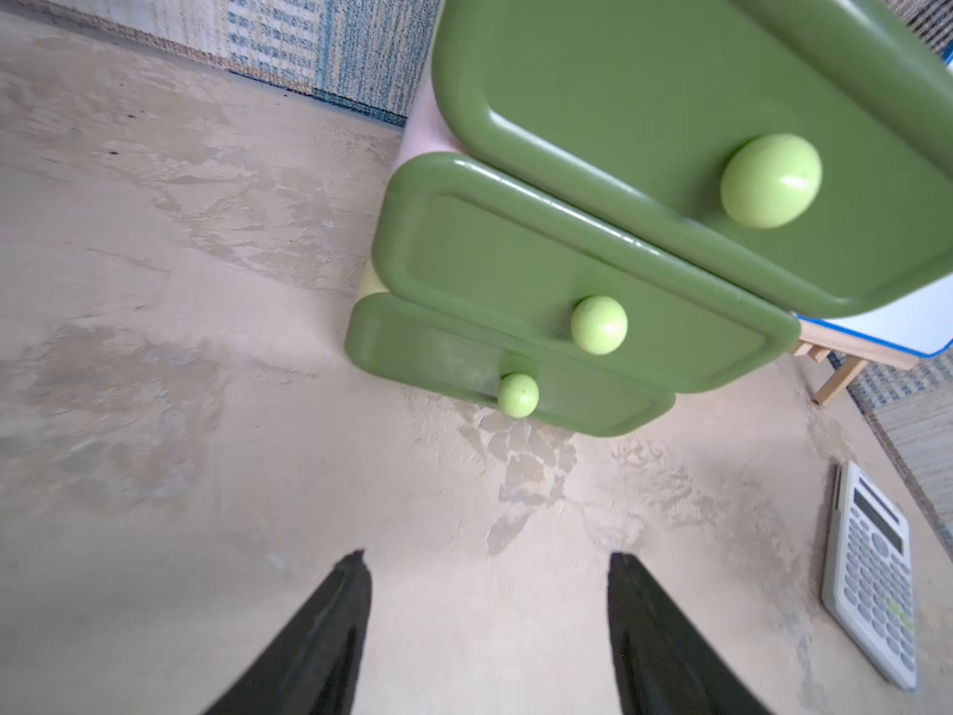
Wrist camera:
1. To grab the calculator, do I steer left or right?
Right.
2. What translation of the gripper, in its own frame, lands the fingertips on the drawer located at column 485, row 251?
Left 0.3 cm, up 5.2 cm and forward 8.0 cm.
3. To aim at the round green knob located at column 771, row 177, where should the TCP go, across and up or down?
Right 7.3 cm and up 7.8 cm.
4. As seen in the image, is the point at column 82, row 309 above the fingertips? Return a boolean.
True.
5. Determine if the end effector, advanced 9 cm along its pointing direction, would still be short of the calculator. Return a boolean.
True
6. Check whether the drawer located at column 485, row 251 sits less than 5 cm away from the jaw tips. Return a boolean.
False
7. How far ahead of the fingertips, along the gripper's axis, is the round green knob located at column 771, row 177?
About 5.1 cm.
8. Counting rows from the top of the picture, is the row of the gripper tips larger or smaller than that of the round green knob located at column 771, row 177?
Larger.
